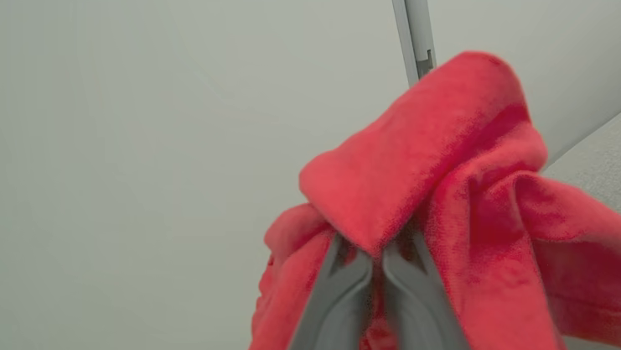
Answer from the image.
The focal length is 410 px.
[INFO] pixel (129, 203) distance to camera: 54 cm
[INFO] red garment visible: True
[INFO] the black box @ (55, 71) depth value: No black box in view
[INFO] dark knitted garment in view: False
